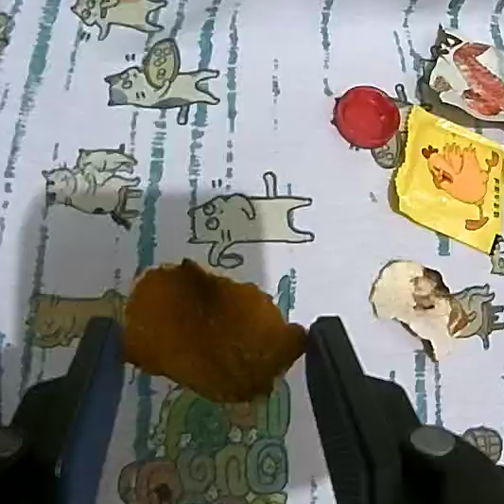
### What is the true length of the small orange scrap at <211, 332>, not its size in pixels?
3.8 cm

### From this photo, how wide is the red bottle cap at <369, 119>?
3.0 cm

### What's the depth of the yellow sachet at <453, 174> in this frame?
25.2 cm

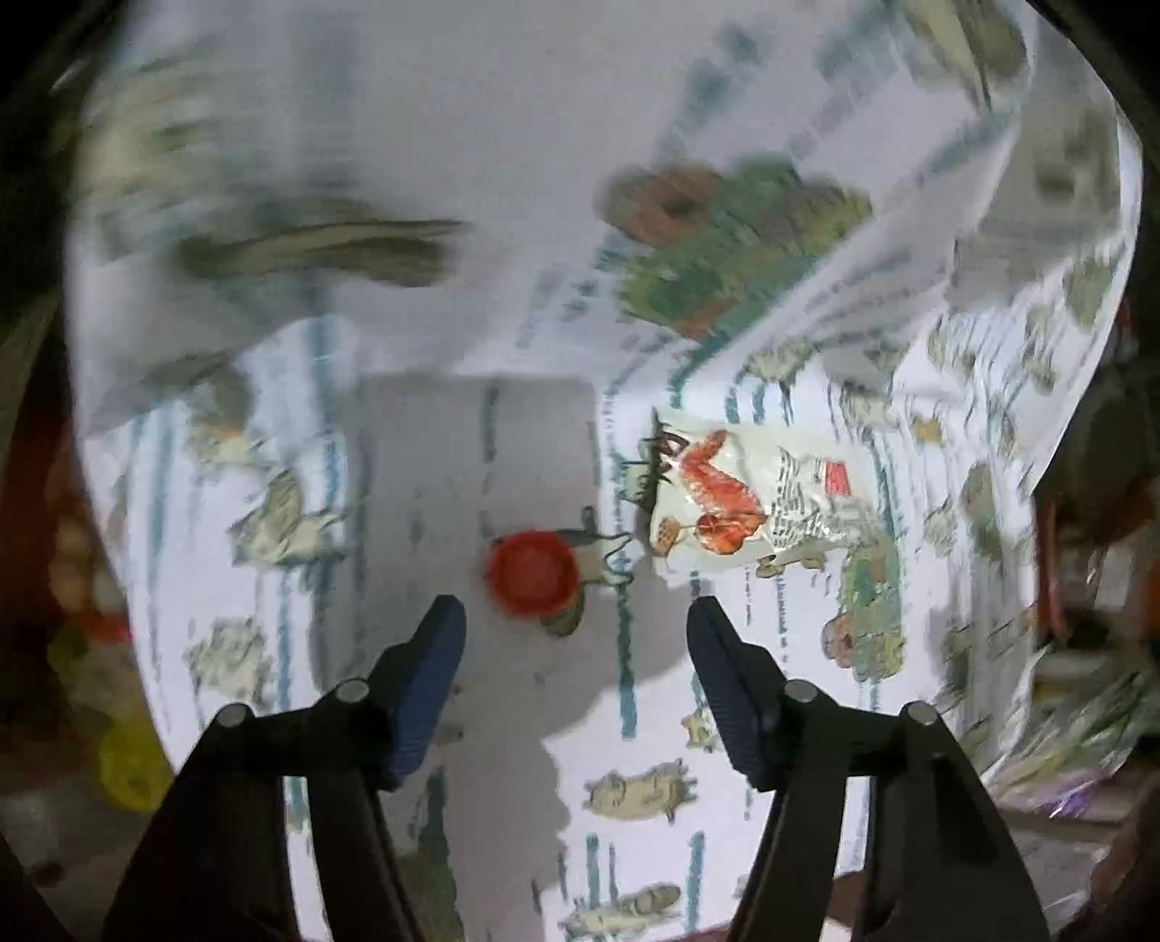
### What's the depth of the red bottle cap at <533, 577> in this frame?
15.0 cm

